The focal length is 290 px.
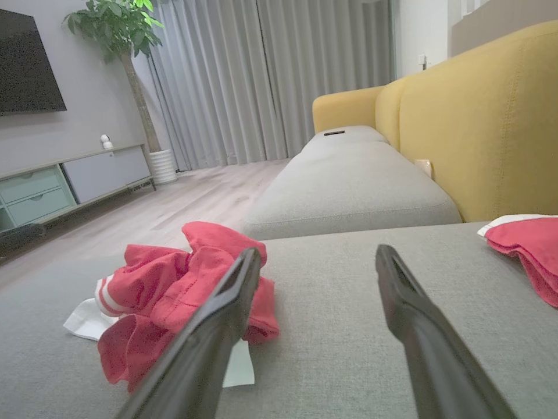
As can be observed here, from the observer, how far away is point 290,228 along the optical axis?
2.306 ft

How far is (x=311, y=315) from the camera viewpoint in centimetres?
28.0

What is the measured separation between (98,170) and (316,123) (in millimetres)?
2009

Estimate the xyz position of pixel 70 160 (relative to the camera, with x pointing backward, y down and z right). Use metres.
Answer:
(-2.357, -0.361, -1.566)

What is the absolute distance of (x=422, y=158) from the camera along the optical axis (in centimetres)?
105.2

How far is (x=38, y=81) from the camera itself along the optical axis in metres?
2.498

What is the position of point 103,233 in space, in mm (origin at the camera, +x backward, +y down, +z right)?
(-2121, 169, -1214)

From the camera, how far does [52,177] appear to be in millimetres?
2225

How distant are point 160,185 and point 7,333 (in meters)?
3.343

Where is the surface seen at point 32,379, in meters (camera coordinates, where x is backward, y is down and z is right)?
(-0.287, 0.167, -0.243)

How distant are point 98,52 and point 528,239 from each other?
4.047 m

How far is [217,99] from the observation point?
13.121 ft

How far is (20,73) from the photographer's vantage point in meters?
2.358

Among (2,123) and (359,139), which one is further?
(2,123)

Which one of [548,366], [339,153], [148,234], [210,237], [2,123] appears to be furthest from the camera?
[2,123]

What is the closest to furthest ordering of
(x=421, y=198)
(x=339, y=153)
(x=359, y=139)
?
(x=421, y=198) < (x=339, y=153) < (x=359, y=139)

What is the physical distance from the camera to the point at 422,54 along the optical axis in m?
2.131

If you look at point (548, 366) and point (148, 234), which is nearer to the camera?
point (548, 366)

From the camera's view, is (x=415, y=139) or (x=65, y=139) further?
(x=65, y=139)

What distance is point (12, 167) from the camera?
7.657ft

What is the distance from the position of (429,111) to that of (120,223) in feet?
7.209

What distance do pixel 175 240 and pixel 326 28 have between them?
3.103 metres

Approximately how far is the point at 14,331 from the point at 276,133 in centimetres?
379.7
